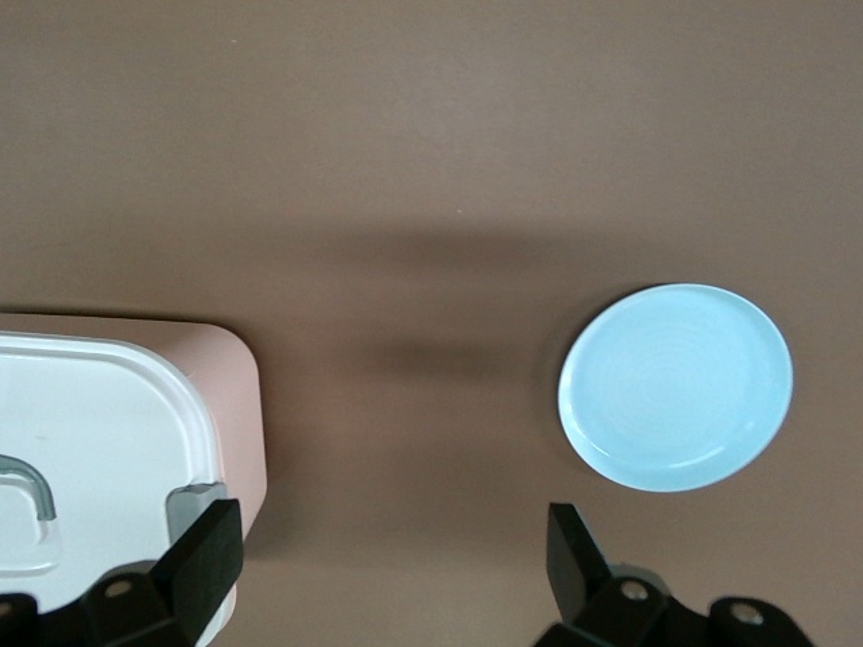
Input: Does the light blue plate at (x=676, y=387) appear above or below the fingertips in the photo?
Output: Above
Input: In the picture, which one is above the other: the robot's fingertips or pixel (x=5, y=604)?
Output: The robot's fingertips
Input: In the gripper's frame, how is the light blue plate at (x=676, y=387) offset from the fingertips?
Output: Right by 21.8 centimeters; down by 2.5 centimeters; forward by 27.4 centimeters
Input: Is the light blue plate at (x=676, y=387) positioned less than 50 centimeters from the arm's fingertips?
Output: Yes
